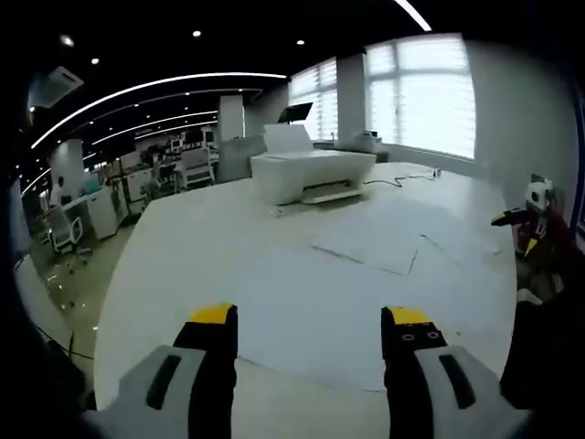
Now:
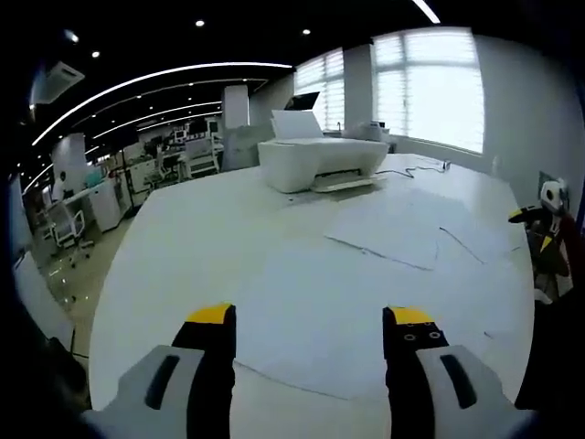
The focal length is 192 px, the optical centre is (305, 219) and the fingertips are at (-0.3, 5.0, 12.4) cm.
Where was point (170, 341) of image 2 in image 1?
[171, 341]
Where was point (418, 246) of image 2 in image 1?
[397, 252]
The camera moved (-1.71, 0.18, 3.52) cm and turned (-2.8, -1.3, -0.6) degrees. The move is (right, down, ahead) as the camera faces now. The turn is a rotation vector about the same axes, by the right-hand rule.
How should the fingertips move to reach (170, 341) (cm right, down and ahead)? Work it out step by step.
Same point in image 1: (171, 341)
Lens distortion: too large to triangulate
Depth by eye ≈ 13.8 cm
Right of the camera ≈ -14.8 cm
Down from the camera ≈ 13.4 cm
From the fingertips = (right, down, depth) - fingertips = (-14.8, 13.4, 13.8) - (-0.3, 5.0, 12.4) = (-14.5, 8.4, 1.4) cm
Would closing now pinch that exact spot? no
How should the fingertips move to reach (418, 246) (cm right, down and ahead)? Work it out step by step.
Same point in image 1: (397, 252)
Lens distortion: too large to triangulate
Depth by eye ≈ 29.7 cm
Right of the camera ≈ 20.1 cm
Down from the camera ≈ 4.9 cm
From the fingertips = (right, down, depth) - fingertips = (20.1, 4.9, 29.7) - (-0.3, 5.0, 12.4) = (20.4, -0.1, 17.3) cm
Would closing now pinch that exact spot? no
